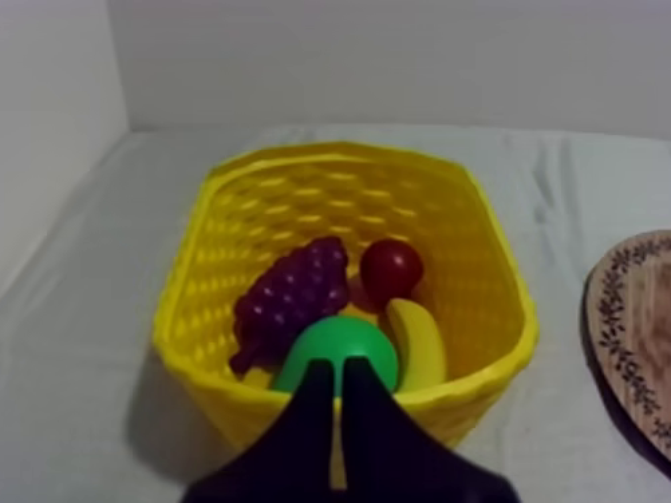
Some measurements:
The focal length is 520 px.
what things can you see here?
there's a yellow basket holding purple grapes, a red fruit, a banana and a round green object, plus a patterned brown round item on a pale cloth.
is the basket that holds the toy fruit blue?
no, the basket is yellow.
Find the depth of the surface at (628, 94). [cm]
61.8 cm
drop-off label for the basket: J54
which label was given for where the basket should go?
the basket should go to J54.
Does the basket at (480, 396) lie farther from the camera than the small red fruit at (391, 268)? True or false?
False
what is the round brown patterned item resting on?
it's resting on the pale cloth-like surface.
What depth would a depth sensor at the camera report for the surface at (411, 220) (cm)?
39.9 cm
